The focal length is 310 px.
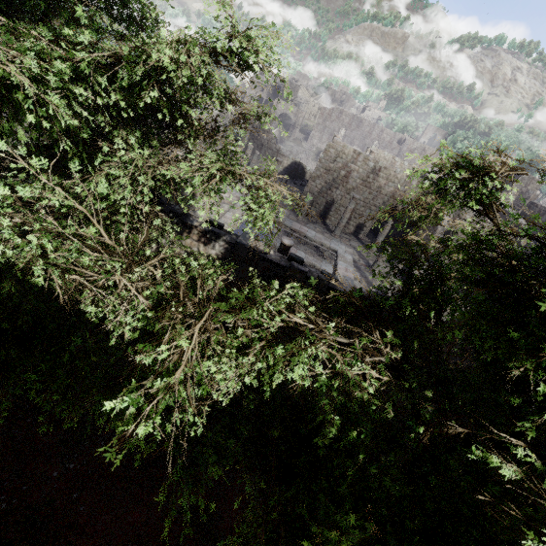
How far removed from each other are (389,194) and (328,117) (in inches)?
2009

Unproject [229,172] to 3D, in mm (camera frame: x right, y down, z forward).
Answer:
(-987, -2319, 7054)

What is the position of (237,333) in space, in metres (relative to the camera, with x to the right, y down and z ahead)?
(-0.47, 0.81, 4.20)

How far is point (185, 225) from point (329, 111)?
6986 cm

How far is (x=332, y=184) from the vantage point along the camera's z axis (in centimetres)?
2776

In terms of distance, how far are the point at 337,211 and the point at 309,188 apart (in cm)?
340

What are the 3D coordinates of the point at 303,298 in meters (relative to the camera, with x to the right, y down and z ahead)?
(0.51, 0.42, 5.14)

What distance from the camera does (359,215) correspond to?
28.6m

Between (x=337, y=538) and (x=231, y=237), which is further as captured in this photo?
(x=231, y=237)

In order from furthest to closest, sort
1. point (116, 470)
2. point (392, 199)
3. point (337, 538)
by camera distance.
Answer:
1. point (392, 199)
2. point (116, 470)
3. point (337, 538)

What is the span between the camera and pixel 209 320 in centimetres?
397

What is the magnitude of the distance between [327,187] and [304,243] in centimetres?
720

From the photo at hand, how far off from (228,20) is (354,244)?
79.1 ft

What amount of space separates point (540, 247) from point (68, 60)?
6659 mm

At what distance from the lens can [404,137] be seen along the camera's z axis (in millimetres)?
74299

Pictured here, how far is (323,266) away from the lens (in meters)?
22.1

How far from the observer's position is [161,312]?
4169 millimetres

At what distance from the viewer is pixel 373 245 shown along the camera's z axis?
6.18 meters

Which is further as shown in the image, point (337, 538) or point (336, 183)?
point (336, 183)

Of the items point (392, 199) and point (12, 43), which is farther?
point (392, 199)

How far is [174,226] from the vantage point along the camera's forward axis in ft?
31.3

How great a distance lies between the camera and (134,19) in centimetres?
558

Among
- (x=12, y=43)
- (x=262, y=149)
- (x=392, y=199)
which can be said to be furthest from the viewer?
(x=262, y=149)
